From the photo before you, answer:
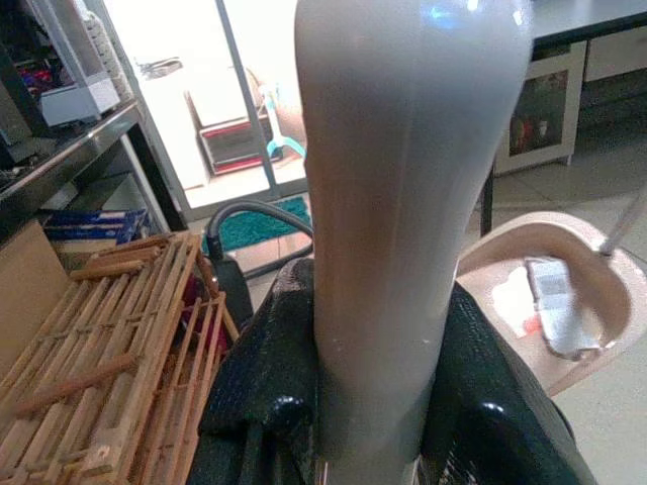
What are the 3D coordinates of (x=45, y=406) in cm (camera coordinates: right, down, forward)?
(-37.8, 22.3, 55.0)

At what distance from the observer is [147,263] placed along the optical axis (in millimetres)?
838

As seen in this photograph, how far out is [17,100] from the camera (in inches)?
33.14

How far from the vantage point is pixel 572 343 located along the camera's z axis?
574mm

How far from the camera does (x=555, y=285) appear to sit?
0.617 m

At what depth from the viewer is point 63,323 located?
73.3 centimetres

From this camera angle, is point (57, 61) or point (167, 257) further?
point (57, 61)

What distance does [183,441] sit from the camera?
0.718 meters

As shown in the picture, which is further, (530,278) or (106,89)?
(106,89)

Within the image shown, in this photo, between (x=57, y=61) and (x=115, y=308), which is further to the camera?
(x=57, y=61)

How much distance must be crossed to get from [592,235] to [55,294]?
0.959 metres

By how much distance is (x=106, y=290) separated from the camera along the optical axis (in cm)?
81.4

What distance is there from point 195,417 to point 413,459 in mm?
776

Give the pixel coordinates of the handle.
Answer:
(404, 201)

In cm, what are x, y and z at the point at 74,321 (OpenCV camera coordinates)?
(-45.6, 14.6, 73.8)

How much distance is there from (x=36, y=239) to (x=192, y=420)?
18.89 inches

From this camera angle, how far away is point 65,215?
1.065 m

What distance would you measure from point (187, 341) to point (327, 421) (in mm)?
895
